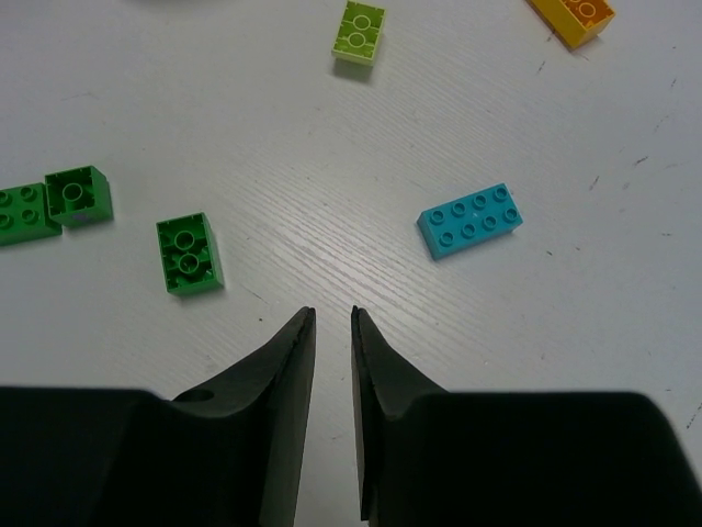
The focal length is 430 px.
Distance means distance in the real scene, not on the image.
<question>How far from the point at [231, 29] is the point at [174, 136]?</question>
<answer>Roughly 0.103 meters in a straight line.</answer>
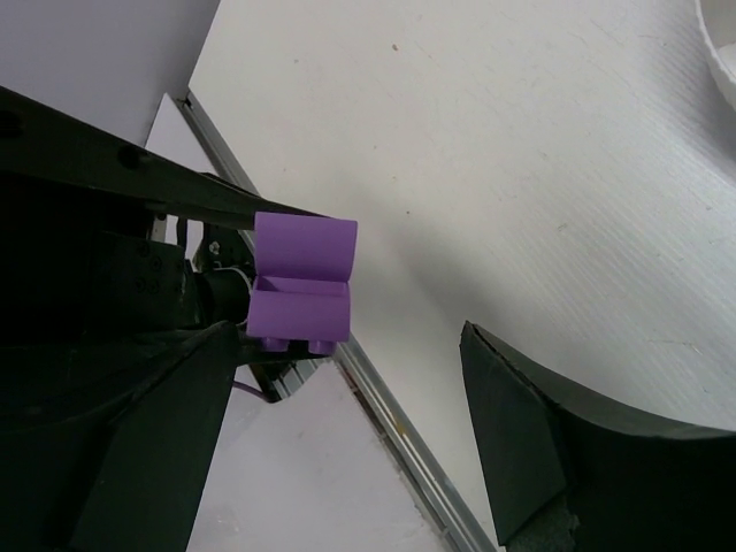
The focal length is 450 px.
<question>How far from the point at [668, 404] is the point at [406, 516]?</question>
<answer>Roughly 0.242 meters in a straight line.</answer>
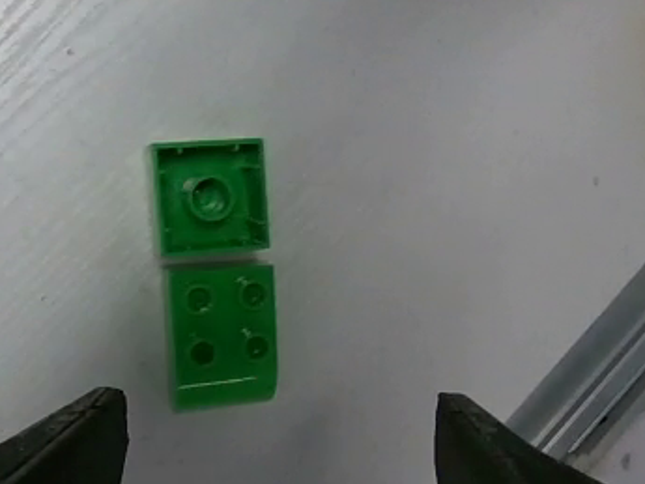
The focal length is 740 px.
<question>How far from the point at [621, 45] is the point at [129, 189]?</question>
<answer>Roughly 0.182 meters in a straight line.</answer>
